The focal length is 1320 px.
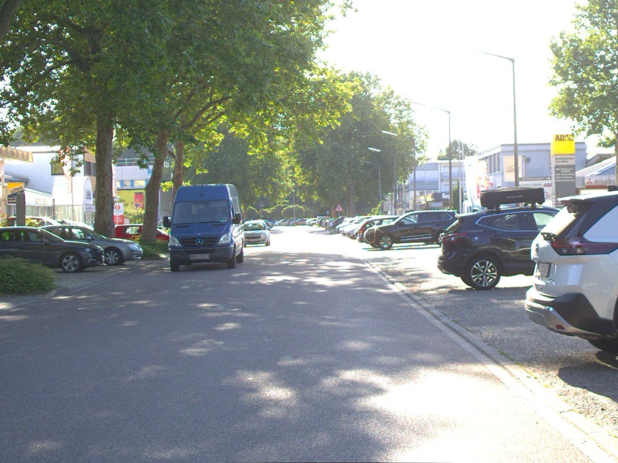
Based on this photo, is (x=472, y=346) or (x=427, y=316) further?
(x=427, y=316)

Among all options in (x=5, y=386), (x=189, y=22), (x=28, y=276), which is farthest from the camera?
(x=189, y=22)

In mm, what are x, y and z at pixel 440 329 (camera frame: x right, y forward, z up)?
(1701, 17074, -1256)

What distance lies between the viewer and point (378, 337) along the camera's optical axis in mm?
15908

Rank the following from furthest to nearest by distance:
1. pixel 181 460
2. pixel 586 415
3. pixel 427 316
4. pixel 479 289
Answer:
pixel 479 289 > pixel 427 316 > pixel 586 415 > pixel 181 460

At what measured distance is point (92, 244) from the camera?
40.6 m

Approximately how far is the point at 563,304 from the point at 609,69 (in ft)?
199

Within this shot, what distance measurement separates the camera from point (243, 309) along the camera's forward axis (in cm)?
2094

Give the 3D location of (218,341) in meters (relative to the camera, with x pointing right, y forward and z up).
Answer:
(-1.03, 15.12, -1.25)

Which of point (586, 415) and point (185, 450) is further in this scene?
point (586, 415)

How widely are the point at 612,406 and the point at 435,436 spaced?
202 cm

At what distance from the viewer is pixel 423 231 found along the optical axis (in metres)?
60.7

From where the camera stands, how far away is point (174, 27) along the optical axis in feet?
99.4

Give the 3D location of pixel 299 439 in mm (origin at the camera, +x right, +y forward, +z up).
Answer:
(-56, 8320, -1298)

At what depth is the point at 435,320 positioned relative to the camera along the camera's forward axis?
62.1 feet

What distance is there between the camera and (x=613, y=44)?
71302 mm

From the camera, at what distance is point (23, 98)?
51.1 metres

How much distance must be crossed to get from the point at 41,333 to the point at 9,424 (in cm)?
820

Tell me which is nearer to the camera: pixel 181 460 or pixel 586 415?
pixel 181 460

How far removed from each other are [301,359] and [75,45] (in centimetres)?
3925

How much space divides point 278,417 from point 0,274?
20858 mm

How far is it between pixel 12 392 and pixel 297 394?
7.68ft

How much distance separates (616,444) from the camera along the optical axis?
8.18 meters
